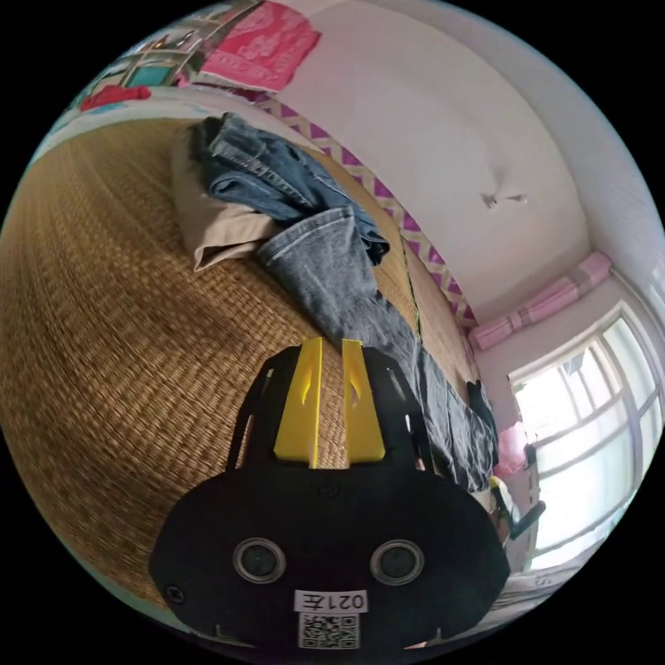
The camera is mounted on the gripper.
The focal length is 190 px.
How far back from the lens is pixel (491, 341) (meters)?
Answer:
2.237 m
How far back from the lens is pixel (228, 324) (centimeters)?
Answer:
20.7 cm
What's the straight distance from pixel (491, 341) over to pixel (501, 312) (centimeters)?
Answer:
54.5 cm
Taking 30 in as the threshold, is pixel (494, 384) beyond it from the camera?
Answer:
yes
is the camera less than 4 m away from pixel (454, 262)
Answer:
yes
